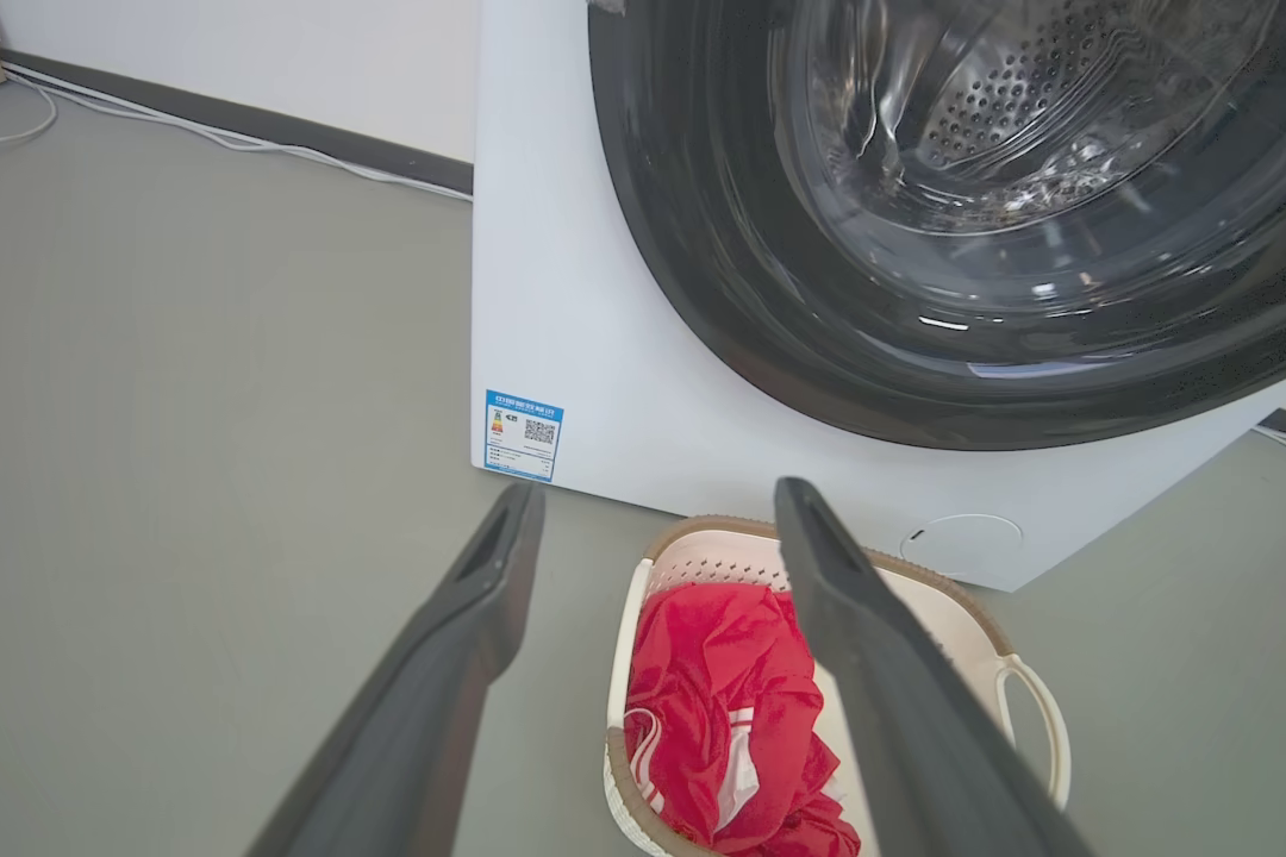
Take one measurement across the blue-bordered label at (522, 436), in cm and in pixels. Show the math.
Real size ≈ 7.5 cm
Edges: (484, 430), (558, 443)
Size in the image = √((558 - 484)² + (443 - 430)²) = 75 px
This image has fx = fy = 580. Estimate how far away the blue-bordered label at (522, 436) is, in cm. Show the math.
Distance = focal length · real size / size in the image = 580 · 7.5 / 75 = 58.0 cm
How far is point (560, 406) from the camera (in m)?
0.532
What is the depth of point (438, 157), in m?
0.998
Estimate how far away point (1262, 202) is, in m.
0.345
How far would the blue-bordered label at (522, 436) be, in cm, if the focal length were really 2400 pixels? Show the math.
Distance = focal length · real size / size in the image = 2400 · 7.5 / 75 = 240.0 cm
